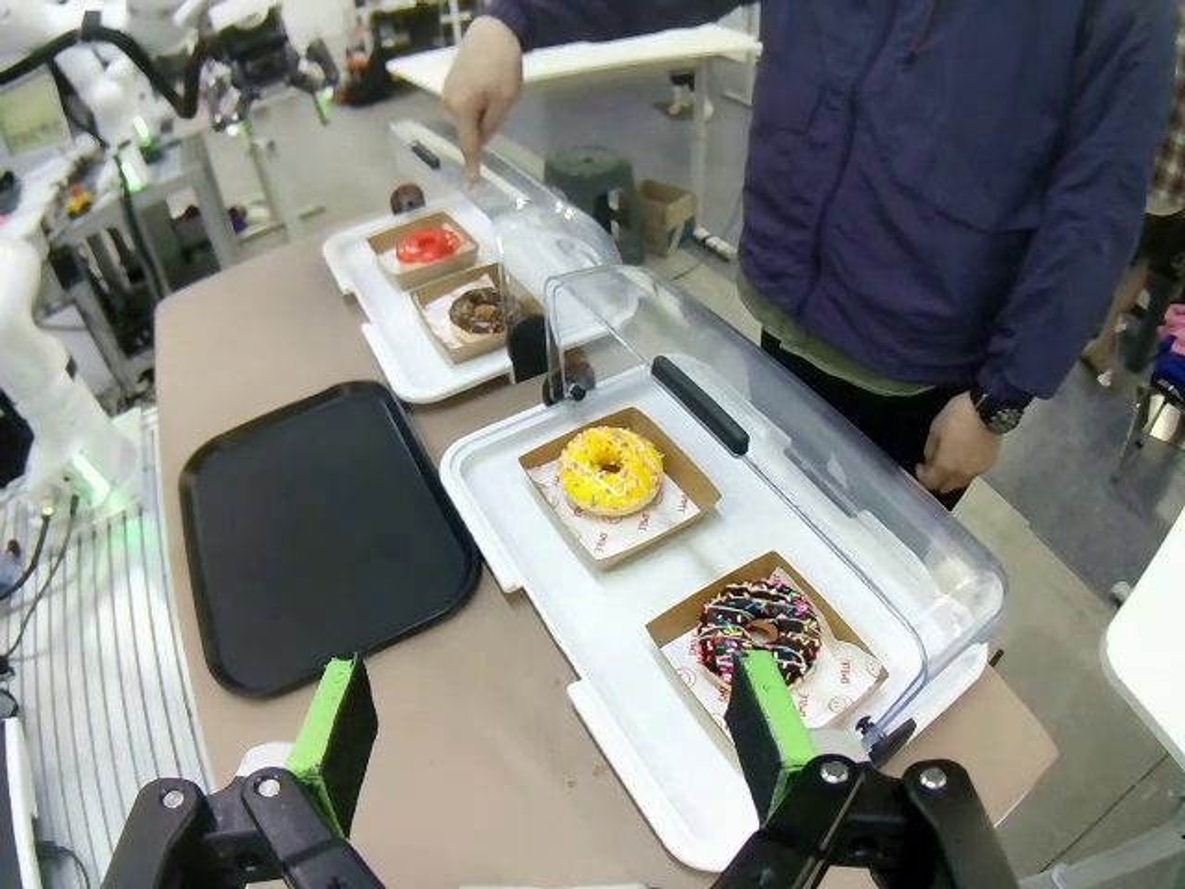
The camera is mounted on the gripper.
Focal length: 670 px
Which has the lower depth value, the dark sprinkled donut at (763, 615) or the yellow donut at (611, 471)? the dark sprinkled donut
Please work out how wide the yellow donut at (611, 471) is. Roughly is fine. 0.09 m
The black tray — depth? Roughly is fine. 0.59 m
